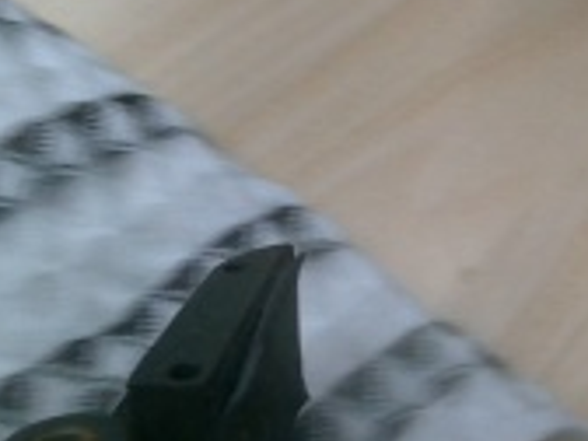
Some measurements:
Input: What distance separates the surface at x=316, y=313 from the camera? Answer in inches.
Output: Its depth is about 5.3 in.
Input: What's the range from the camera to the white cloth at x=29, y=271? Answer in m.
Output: 0.149 m or so.
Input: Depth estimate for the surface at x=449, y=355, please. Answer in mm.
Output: 132 mm from the camera.
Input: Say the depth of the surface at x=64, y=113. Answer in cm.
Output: It's roughly 16.7 cm from the lens.
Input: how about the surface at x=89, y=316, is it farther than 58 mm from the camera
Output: yes
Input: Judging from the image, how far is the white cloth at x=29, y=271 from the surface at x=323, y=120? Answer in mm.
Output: I'd say 64 mm.
